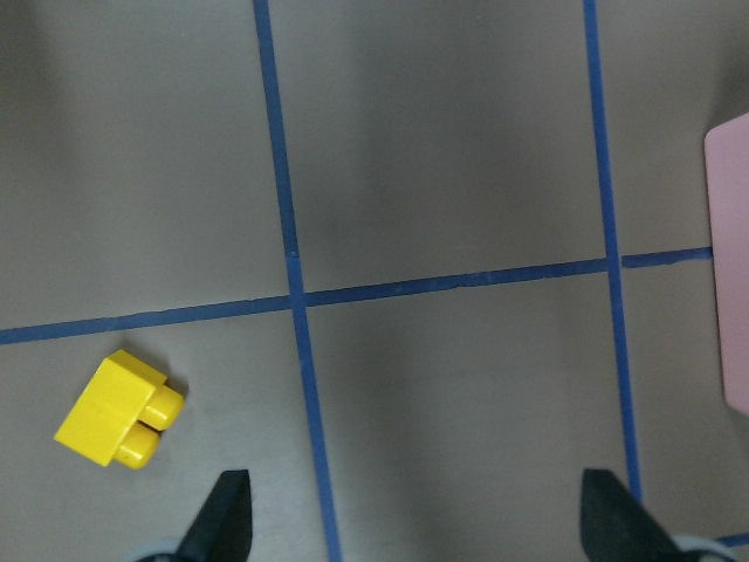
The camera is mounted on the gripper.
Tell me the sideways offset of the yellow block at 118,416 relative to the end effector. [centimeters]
To be in line with the yellow block at 118,416, the fingertips should slide 18 cm left.
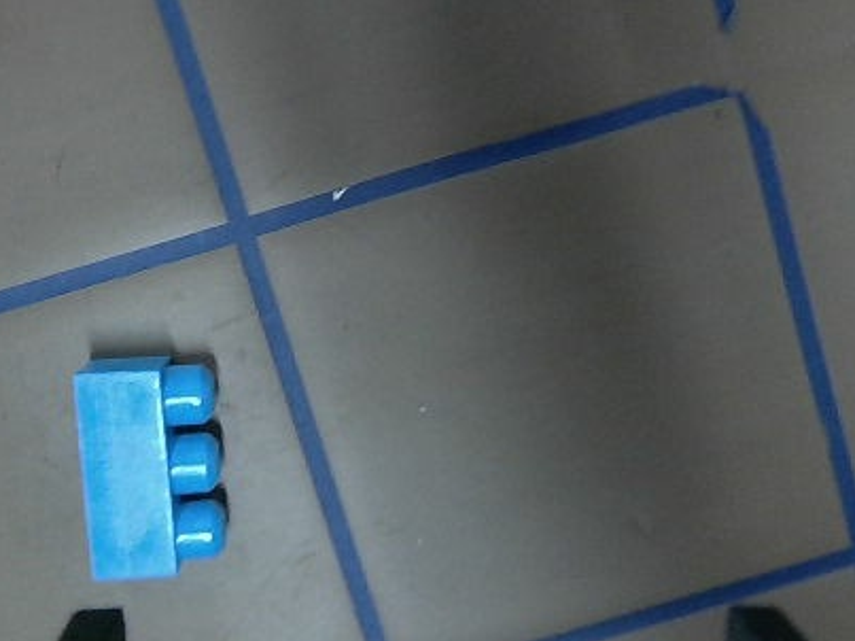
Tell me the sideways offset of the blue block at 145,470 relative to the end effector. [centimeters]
To be in line with the blue block at 145,470, the fingertips should slide 11 cm left.
